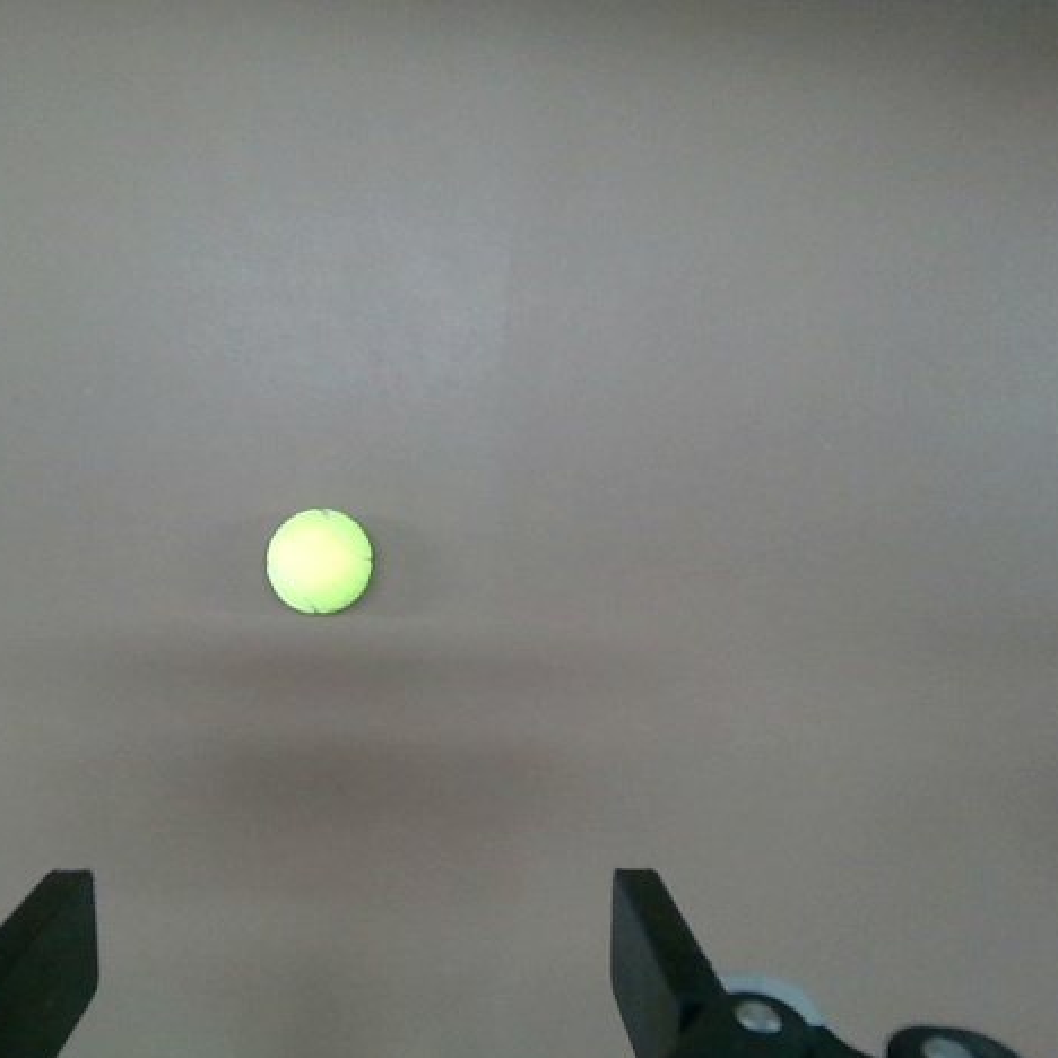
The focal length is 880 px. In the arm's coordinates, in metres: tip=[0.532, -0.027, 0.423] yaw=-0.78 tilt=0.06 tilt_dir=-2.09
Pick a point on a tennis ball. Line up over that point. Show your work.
Tennis ball: at (322, 554)
Where the gripper would land: (386, 550)
Error right in the picture ≈ -0.038 m
Error up in the picture ≈ 0.006 m
Picture right, in the arm's axes = (cos(yaw), sin(yaw)) = (cos(-0.78), sin(-0.78)) = (0.711, -0.703)
Picture up, in the arm's axes = (-sin(yaw), cos(yaw)) = (0.703, 0.711)
Move = error right × picture right + error up × picture up = -0.038 × (0.711, -0.703) + 0.006 × (0.703, 0.711) = (-0.023, 0.031) m
New position = tip + move = (0.532, -0.027) + (-0.023, 0.031) = (0.509, 0.004) m
Length of the move = √((-0.023)² + 0.031²) = 0.039 m
Already lined up (within 0.02 m)? 0.039 ≥ 0.02, so no
